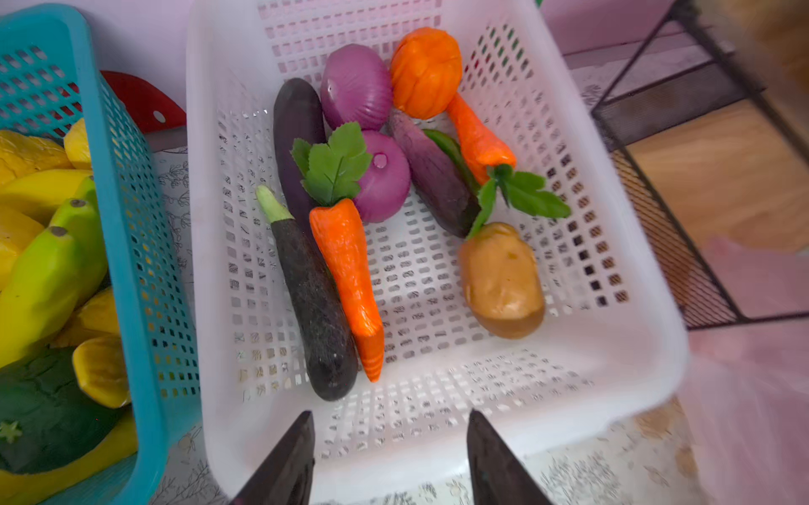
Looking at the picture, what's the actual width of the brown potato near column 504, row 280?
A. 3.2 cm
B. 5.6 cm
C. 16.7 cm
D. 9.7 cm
B. 5.6 cm
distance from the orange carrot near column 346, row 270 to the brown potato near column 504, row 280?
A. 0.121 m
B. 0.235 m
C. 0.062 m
A. 0.121 m
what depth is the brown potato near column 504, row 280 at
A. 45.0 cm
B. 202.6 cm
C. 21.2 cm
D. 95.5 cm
C. 21.2 cm
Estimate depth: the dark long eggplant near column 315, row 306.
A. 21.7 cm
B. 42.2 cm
A. 21.7 cm
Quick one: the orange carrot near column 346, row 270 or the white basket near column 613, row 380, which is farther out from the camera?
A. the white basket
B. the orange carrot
B. the orange carrot
